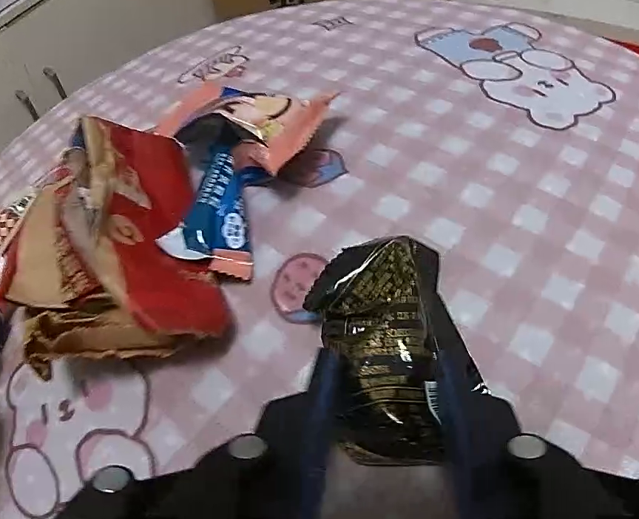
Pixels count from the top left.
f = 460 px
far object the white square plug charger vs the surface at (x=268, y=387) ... no white square plug charger in this image
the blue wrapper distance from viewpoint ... 178 millimetres
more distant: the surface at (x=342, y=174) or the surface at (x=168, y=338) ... the surface at (x=342, y=174)
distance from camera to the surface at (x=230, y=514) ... 65 millimetres
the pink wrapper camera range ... 188 millimetres
